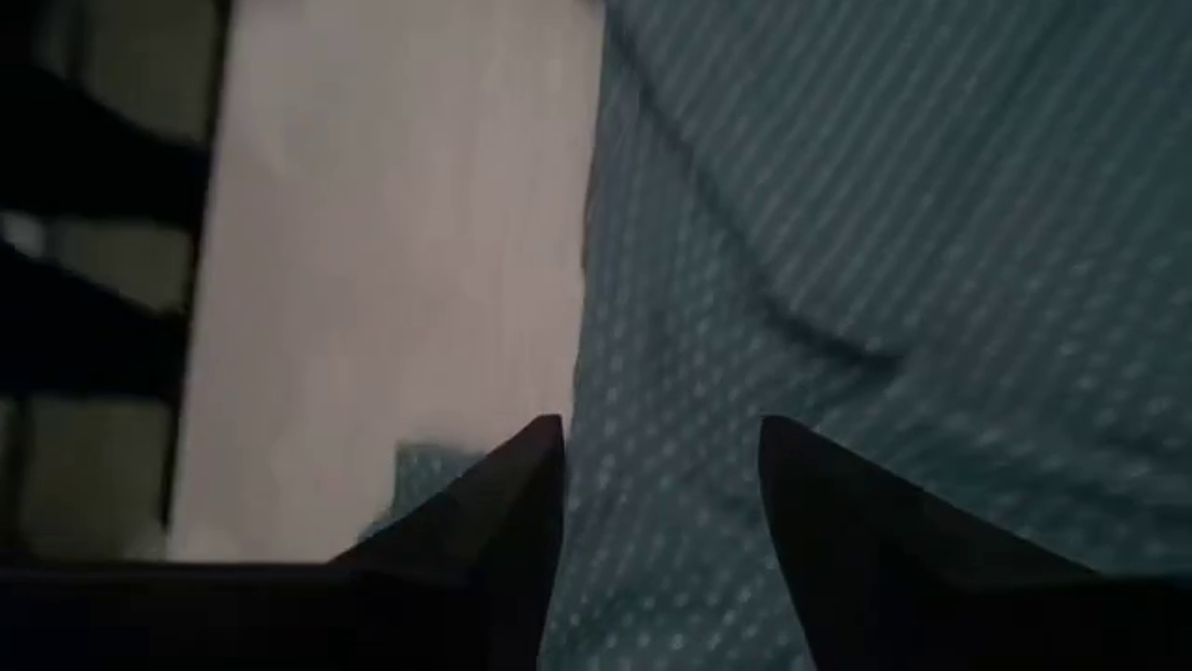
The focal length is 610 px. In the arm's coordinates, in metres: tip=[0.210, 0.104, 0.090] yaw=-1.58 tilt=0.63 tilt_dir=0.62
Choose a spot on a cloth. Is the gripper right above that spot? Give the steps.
Cloth: at (887, 254)
Spot straight below the gripper: (745, 433)
Offset right in the picture ≈ 0.044 m
Offset up in the picture ≈ 0.055 m
Picture right, in the arm's axes = (cos(yaw), sin(yaw)) = (cos(-1.58), sin(-1.58)) = (-0.009, -1.000)
Picture up, in the arm's axes = (-sin(yaw), cos(yaw)) = (1.000, -0.009)
Move = offset right · picture right + offset up · picture up = 0.044 · (-0.009, -1.000) + 0.055 · (1.000, -0.009) = (0.055, -0.044) m
Target = tip + move = (0.210, 0.104) + (0.055, -0.044) = (0.265, 0.060) m
Length of the move = √(0.055² + (-0.044)²) = 0.070 m
Lined up (within 0.02 m)? 0.070 ≥ 0.02, so no
